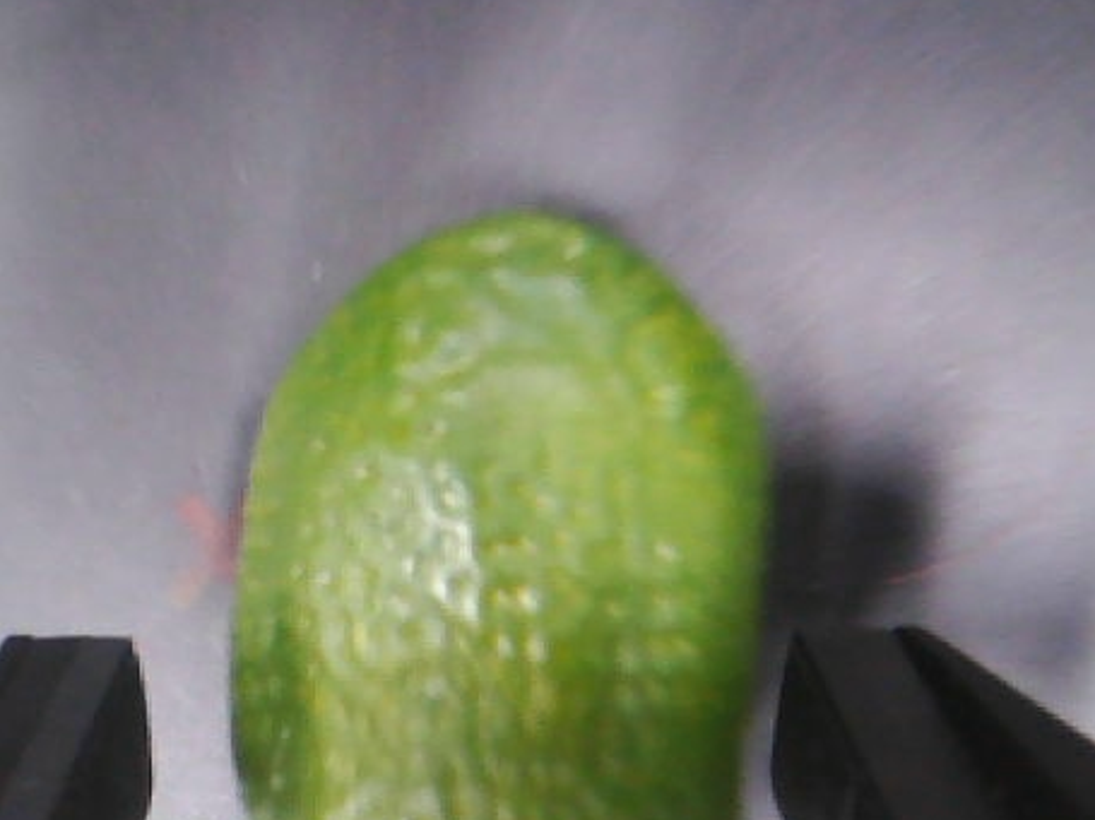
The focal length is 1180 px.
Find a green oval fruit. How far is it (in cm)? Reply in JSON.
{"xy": [504, 549], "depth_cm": 9.9}
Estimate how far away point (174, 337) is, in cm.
14.4
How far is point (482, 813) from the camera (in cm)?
9.9
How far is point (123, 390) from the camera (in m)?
0.15
